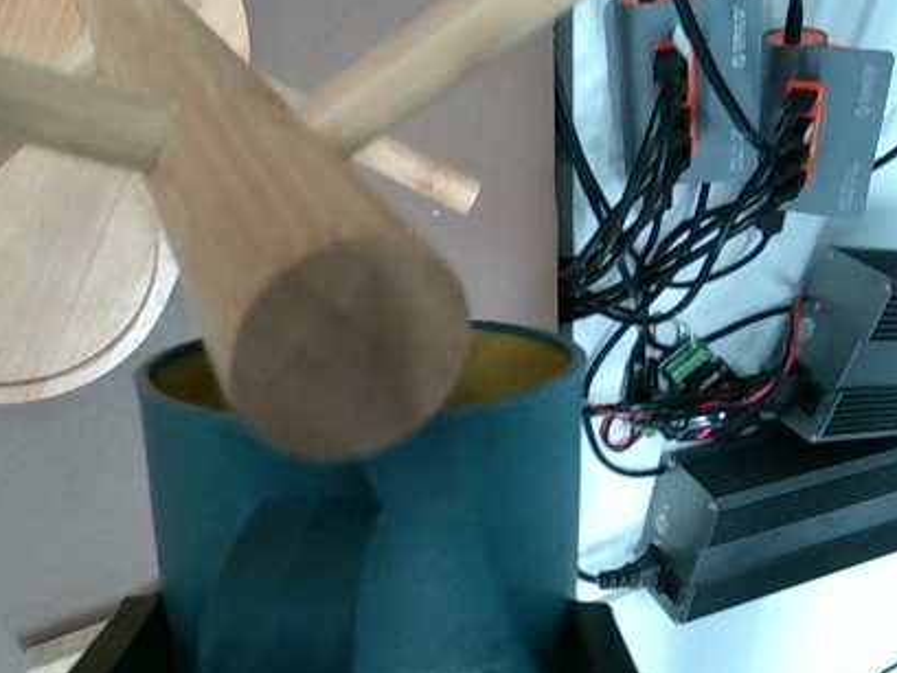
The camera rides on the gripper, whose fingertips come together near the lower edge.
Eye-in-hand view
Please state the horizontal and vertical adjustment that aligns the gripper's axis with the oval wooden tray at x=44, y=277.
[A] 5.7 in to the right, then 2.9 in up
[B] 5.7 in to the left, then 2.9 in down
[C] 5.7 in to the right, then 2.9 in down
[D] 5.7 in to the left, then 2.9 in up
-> [D]
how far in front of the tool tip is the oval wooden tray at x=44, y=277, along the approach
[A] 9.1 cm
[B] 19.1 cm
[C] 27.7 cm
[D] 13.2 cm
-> [B]
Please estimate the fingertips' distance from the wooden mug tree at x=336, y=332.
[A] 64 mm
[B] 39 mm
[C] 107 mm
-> [C]
